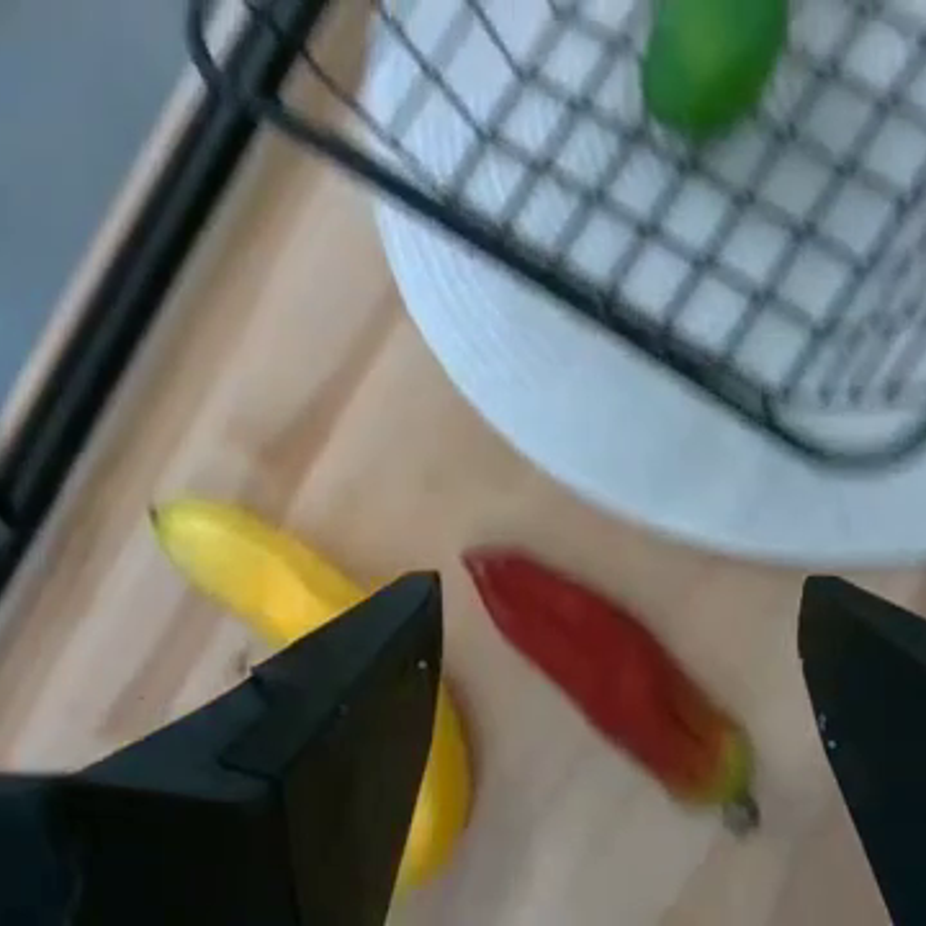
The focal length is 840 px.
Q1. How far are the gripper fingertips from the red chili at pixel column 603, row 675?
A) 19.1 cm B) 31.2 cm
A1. A

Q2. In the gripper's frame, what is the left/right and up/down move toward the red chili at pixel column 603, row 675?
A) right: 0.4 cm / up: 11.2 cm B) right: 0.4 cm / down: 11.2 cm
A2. B

